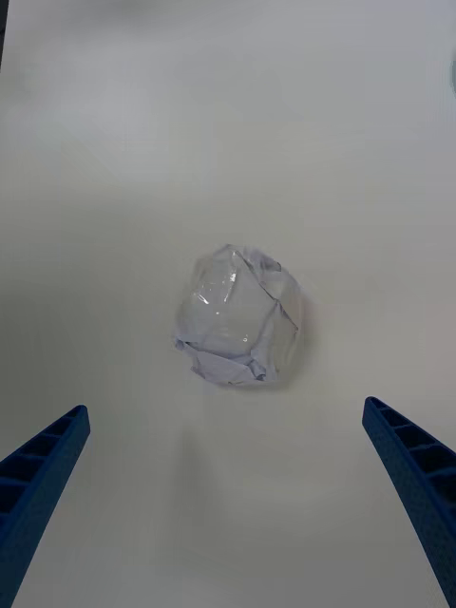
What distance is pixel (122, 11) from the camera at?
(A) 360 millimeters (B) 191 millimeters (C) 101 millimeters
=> A
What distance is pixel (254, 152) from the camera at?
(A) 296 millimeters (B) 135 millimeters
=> A
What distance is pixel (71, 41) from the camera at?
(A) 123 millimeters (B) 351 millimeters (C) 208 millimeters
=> B
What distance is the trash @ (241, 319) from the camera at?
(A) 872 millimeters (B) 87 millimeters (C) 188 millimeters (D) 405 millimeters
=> C
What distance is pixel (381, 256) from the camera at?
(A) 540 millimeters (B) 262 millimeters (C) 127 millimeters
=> B
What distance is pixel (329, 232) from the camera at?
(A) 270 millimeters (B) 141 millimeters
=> A
